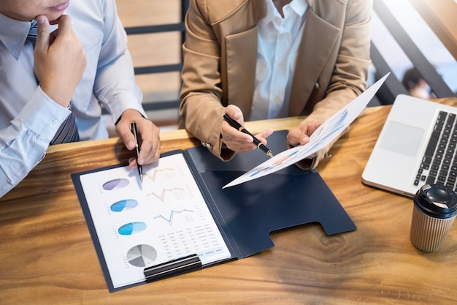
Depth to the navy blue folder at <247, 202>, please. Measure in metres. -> Estimated at 1.39 meters.
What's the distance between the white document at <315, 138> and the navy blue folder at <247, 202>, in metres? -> I'd say 0.16 meters.
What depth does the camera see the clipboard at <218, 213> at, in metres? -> Depth: 1.37 meters.
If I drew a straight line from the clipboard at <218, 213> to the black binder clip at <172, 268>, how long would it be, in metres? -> The distance is about 0.14 meters.
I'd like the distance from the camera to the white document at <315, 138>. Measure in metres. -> 1.37 meters.
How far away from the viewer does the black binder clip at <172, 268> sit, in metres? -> Approximately 1.26 meters.
